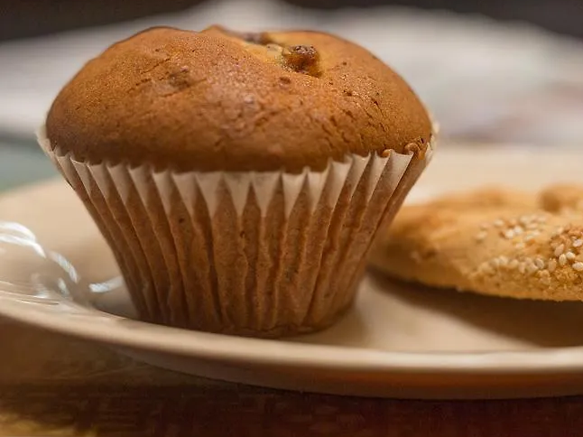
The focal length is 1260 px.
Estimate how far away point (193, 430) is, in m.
0.226
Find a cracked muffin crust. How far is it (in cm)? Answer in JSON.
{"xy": [235, 102], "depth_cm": 22.9}
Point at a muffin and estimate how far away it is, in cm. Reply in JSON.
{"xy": [238, 171], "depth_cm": 22.7}
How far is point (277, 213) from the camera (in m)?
0.236
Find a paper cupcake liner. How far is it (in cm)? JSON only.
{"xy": [242, 238], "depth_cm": 24.1}
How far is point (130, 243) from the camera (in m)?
0.252
